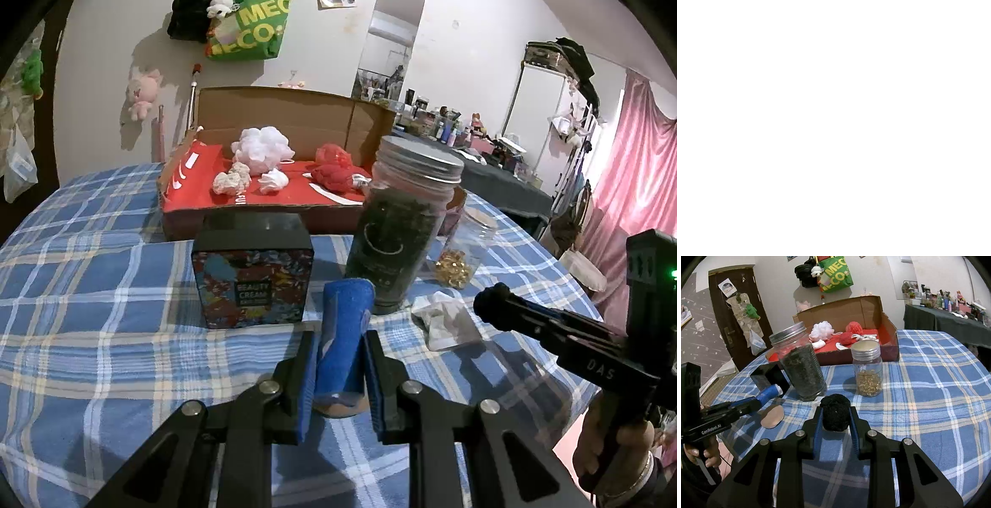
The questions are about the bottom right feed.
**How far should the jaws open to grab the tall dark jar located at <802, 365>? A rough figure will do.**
~5cm

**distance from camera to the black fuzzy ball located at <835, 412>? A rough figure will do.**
~11cm

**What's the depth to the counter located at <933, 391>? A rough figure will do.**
~14cm

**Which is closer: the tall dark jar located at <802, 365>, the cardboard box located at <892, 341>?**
the tall dark jar

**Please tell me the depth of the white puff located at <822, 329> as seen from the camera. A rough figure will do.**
~40cm

